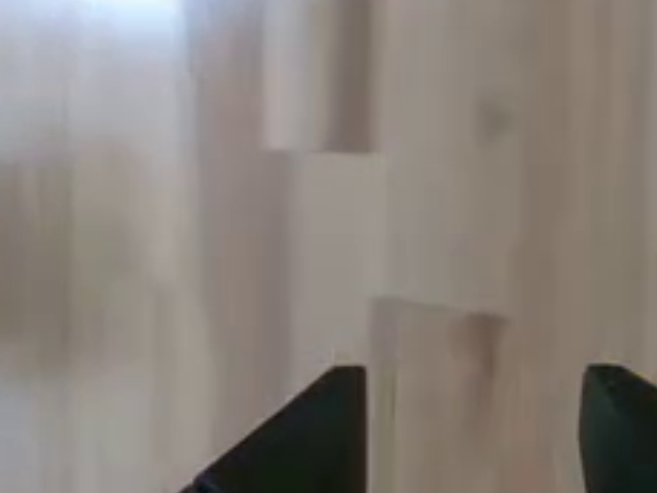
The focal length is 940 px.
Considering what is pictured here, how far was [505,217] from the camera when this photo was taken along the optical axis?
0.753 feet

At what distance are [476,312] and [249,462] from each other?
16.5 cm

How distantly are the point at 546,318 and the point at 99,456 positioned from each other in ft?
0.666

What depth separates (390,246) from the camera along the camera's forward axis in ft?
0.837

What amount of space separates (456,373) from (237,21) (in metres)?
0.129

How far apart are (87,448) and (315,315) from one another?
13.7 centimetres

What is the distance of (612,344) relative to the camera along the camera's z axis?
212 millimetres

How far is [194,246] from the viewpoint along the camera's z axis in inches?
12.29

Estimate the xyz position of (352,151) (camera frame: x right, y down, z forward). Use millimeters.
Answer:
(7, -27, 262)

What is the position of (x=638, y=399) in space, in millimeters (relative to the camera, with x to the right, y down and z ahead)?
(31, 15, 91)

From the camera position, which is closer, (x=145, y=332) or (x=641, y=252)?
(x=641, y=252)

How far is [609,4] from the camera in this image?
8.15 inches

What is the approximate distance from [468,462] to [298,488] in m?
0.177

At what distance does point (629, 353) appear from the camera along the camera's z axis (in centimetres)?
20.9

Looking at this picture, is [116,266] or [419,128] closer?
[419,128]

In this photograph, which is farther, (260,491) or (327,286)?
(327,286)

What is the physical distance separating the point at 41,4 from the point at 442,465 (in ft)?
0.777

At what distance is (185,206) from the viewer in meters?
0.313

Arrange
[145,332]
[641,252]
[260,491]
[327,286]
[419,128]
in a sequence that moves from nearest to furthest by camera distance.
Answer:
[260,491] < [641,252] < [419,128] < [327,286] < [145,332]

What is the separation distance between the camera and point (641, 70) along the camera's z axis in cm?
20.3

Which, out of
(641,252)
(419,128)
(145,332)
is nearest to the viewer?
(641,252)

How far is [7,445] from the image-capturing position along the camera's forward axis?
0.408m

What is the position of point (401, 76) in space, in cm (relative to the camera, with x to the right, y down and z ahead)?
(2.0, -4.5, 24.9)
